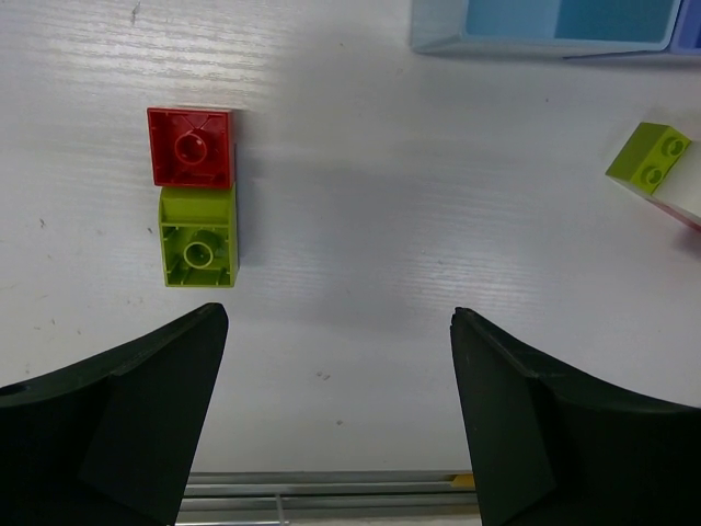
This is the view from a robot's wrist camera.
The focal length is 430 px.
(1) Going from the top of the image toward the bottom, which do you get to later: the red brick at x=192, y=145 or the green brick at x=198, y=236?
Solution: The green brick.
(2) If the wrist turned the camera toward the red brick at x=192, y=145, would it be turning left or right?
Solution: Left.
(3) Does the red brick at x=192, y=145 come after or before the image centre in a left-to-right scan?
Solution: Before.
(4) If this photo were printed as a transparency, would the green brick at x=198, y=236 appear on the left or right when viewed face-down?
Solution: Right.
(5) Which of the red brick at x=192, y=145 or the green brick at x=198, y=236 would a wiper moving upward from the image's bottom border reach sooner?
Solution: The green brick.
